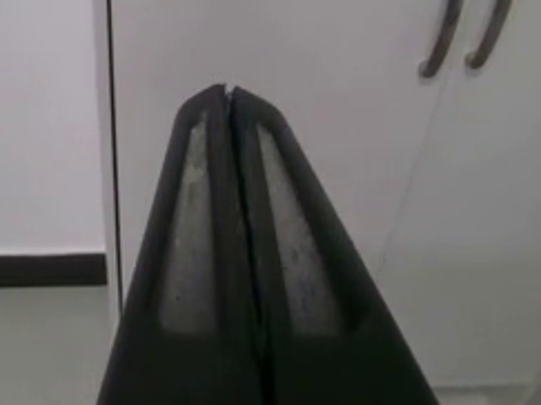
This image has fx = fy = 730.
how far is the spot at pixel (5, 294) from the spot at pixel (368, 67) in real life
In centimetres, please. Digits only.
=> 77.3
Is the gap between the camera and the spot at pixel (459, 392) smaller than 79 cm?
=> no
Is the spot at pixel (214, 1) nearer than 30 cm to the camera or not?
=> no
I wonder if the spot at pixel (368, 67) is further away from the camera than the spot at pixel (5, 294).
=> no
